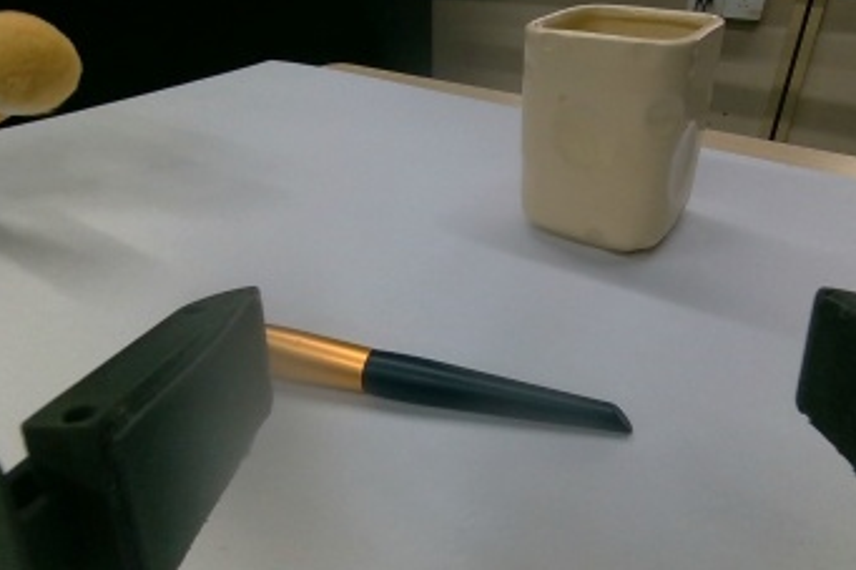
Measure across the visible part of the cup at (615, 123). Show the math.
True span ≈ 13.3 cm
Opposite edges: (605, 246), (626, 6)
Apparent span = sqrt((626 - 605)^2 + (246 - 6)^2) = 241 px
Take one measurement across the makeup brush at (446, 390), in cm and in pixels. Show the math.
True span ≈ 1.5 cm
Opposite edges: (443, 406), (452, 365)
Apparent span = sqrt((452 - 443)^2 + (406 - 365)^2) = 42 px
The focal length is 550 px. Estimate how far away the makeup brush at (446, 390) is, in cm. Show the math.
Distance = focal length * true span / apparent span = 550 * 1.5 / 42 = 19.6 cm
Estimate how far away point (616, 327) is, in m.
0.239
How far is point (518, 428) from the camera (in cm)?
19.5
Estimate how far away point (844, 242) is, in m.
0.294
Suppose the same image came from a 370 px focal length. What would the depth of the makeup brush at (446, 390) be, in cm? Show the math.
Distance = focal length * true span / apparent span = 370 * 1.5 / 42 = 13.2 cm
